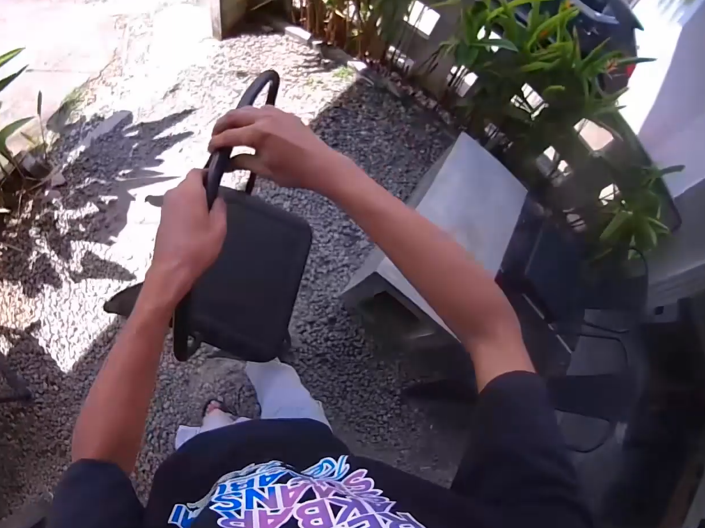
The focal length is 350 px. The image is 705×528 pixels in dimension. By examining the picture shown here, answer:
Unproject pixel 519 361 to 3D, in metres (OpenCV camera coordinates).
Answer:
(0.164, 0.088, 0.299)

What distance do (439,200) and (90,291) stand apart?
1.411 m

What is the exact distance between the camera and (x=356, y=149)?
1686 millimetres

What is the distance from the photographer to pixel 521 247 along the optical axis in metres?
1.703

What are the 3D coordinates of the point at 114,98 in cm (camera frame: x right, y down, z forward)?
(-133.5, -101.5, 156.5)

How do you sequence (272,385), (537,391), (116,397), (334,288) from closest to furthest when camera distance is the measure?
(116,397) < (537,391) < (272,385) < (334,288)

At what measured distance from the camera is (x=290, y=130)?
1.108 feet

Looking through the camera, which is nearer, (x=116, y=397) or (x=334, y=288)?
(x=116, y=397)

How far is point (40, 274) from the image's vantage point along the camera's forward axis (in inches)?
42.38

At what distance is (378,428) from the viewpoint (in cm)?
142.0

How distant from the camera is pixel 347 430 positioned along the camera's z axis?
138.2cm

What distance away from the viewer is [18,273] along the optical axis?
1038mm

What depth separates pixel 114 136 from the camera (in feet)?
4.527

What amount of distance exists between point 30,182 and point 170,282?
166.1 centimetres

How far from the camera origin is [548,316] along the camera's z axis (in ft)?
5.317

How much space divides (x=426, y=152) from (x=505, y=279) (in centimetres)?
76.3

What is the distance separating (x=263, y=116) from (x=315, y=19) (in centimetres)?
190.2

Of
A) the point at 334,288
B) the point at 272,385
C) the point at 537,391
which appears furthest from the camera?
the point at 334,288

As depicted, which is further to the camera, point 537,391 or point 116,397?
point 537,391

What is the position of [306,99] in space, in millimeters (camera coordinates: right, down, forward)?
(-198, -846, 1674)

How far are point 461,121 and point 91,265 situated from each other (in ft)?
6.808

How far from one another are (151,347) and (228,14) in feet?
6.291
